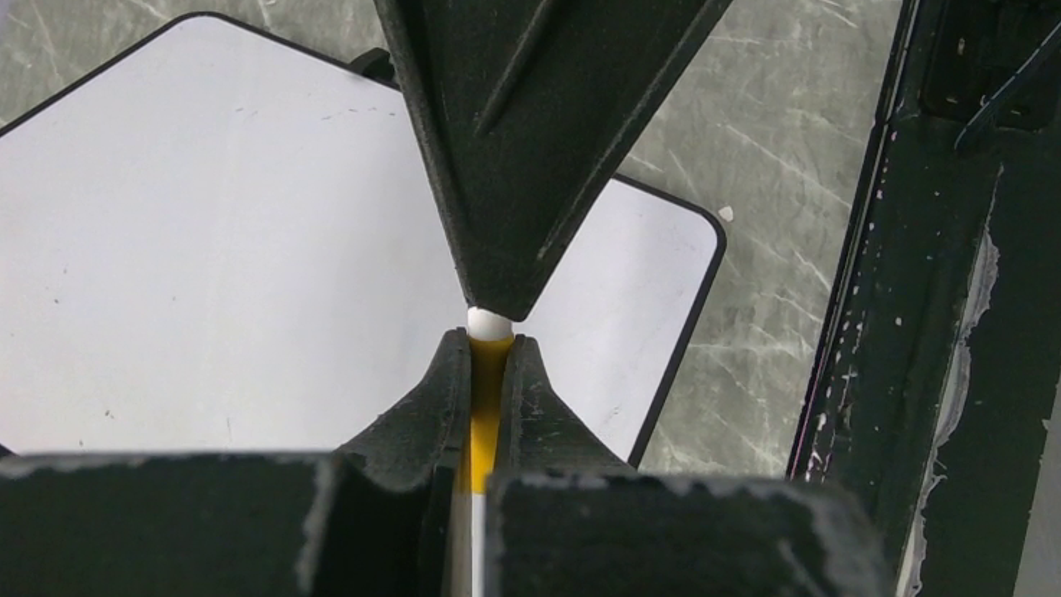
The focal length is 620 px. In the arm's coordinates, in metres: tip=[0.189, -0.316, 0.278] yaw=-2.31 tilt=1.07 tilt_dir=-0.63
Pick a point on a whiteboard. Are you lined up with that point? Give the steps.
Whiteboard: pixel (189, 297)
Spot straight below the gripper: (579, 367)
Gap right in the image ≈ -0.195 m
Gap up in the image ≈ 0.034 m
Image right, in the arm's axes = (cos(yaw), sin(yaw)) = (cos(-2.31), sin(-2.31)) = (-0.674, -0.739)
Image up, in the arm's axes = (-sin(yaw), cos(yaw)) = (0.739, -0.674)
Move = gap right × image right + gap up × image up = -0.195 × (-0.674, -0.739) + 0.034 × (0.739, -0.674) = (0.157, 0.121) m
Goal = tip + move = (0.189, -0.316) + (0.157, 0.121) = (0.346, -0.195) m
Distance to move = √(0.157² + 0.121²) = 0.198 m
Lined up (within 0.02 m)? 0.198 ≥ 0.02, so no
